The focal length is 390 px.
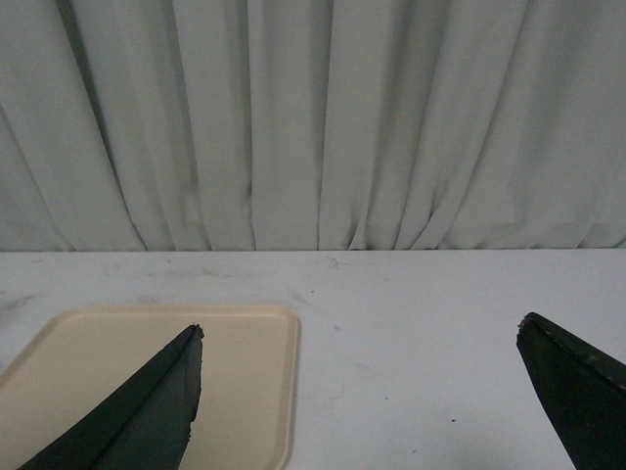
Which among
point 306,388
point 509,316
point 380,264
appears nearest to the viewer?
point 306,388

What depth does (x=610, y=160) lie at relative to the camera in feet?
1.706

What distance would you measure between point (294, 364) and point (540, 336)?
0.357 meters

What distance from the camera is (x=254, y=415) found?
0.369 meters

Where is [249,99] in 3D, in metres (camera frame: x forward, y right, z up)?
(0.483, -0.079, 0.174)

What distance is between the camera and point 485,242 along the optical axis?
2.040 feet

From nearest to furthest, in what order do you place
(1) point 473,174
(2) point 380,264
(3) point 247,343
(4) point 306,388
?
1. (4) point 306,388
2. (3) point 247,343
3. (1) point 473,174
4. (2) point 380,264

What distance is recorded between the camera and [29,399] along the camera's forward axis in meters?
0.388

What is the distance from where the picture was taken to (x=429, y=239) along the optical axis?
608 millimetres

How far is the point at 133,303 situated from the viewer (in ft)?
1.722

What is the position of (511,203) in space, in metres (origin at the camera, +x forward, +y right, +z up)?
(0.567, 0.289, 0.053)

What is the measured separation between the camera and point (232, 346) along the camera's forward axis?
449 mm

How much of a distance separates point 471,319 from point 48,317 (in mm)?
545

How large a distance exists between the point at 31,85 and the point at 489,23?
0.532 m

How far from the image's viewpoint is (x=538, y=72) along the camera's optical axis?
0.464 meters

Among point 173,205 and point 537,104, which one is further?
point 173,205

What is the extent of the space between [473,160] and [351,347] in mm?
292

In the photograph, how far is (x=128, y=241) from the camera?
2.047 feet

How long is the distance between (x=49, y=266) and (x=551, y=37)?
75.6 cm

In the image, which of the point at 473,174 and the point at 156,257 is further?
the point at 156,257

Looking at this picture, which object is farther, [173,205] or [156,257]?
[156,257]

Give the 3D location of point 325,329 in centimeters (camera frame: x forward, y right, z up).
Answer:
(47.6, 1.4, -10.9)
